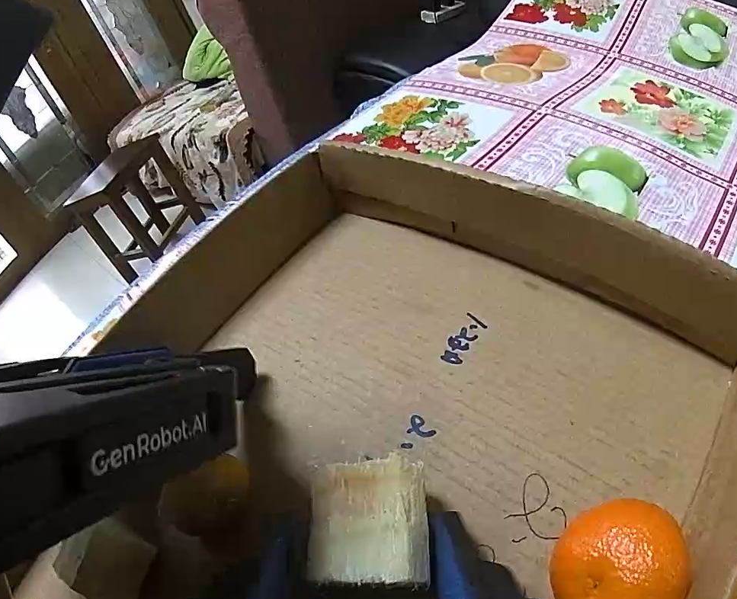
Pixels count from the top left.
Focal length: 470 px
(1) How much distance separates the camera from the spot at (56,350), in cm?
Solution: 168.3 centimeters
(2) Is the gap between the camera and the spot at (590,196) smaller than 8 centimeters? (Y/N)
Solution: N
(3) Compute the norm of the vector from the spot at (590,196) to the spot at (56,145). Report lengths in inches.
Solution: 119.9 inches
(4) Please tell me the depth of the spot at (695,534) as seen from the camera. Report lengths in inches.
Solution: 3.6 inches
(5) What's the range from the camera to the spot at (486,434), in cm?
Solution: 13.7 centimeters
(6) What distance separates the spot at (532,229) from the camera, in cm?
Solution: 16.6 centimeters
